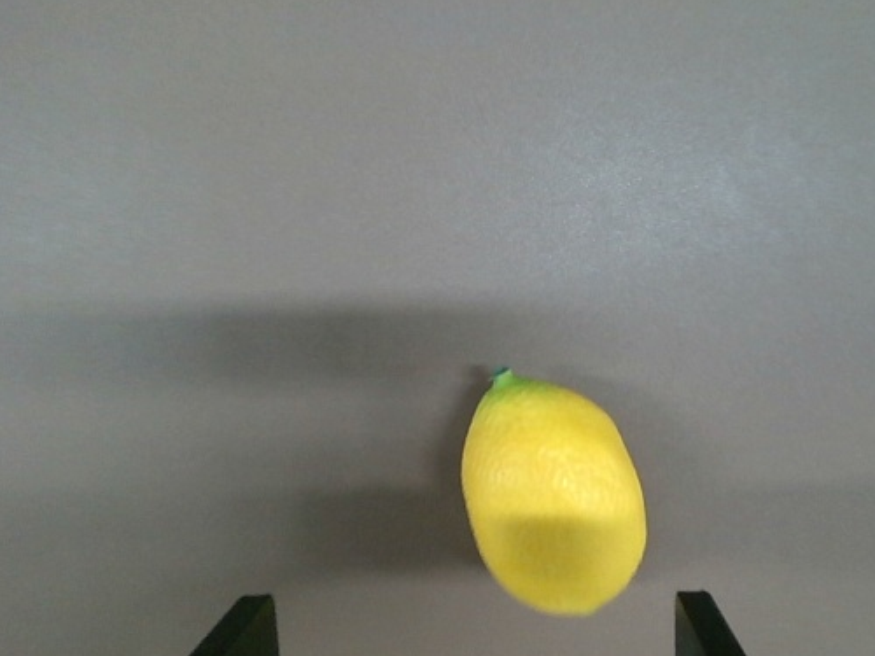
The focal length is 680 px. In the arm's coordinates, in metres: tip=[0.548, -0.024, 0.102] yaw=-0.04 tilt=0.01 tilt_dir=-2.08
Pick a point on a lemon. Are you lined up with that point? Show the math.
Lemon: at (550, 480)
Where the gripper would land: (487, 521)
Offset right in the image ~ 0.020 m
Offset up in the image ~ 0.015 m
Image right, in the arm's axes = (cos(yaw), sin(yaw)) = (cos(-0.04), sin(-0.04)) = (0.999, -0.040)
Image up, in the arm's axes = (-sin(yaw), cos(yaw)) = (0.040, 0.999)
Move = offset right * image right + offset up * image up = 0.020 * (0.999, -0.040) + 0.015 * (0.040, 0.999) = (0.021, 0.014) m
New position = tip + move = (0.548, -0.024) + (0.021, 0.014) = (0.569, -0.010) m
Length of the move = sqrt(0.021**2 + 0.014**2) = 0.025 m
Lined up (within 0.02 m)? 0.025 >= 0.02, so no
